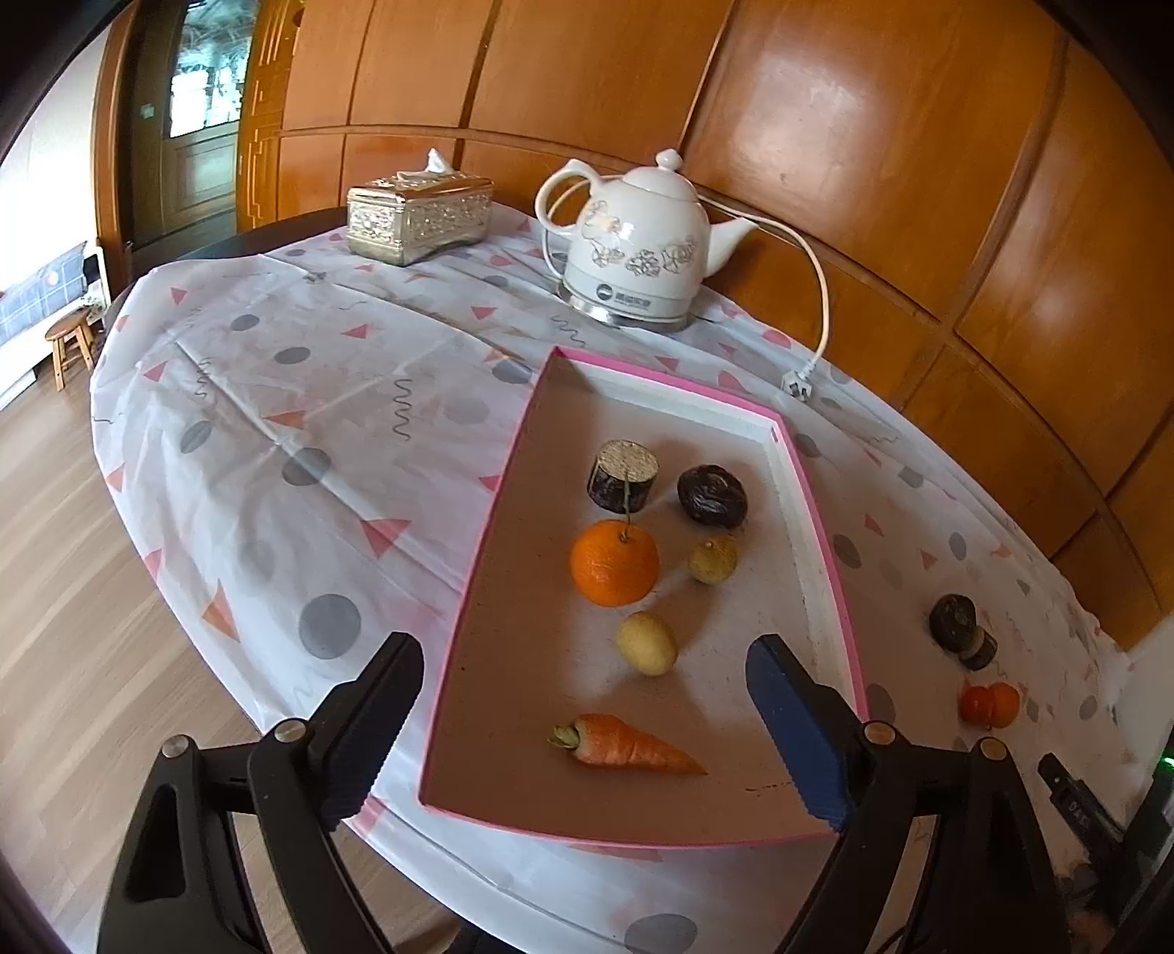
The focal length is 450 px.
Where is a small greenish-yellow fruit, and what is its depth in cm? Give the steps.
Location: (646, 641)
Opposite edges: (628, 663), (666, 625)
Size in pixels = √((666 − 628)² + (663 − 625)²) = 54 px
Actual size ≈ 2.3 cm
Distance from the camera = focal length × actual size / size in pixels = 450 × 2.3 / 54 = 19.2 cm
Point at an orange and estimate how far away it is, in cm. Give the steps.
Location: (613, 555)
Opposite edges: (571, 571), (657, 554)
Size in pixels = √((657 − 571)² + (571 − 554)²) = 88 px
Actual size ≈ 3.9 cm
Distance from the camera = focal length × actual size / size in pixels = 450 × 3.9 / 88 = 19.9 cm
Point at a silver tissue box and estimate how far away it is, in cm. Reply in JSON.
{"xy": [405, 216], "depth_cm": 40.4}
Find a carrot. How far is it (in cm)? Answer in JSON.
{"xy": [596, 740], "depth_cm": 14.8}
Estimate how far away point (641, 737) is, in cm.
15.5
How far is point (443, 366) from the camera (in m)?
0.317
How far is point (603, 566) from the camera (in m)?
0.192
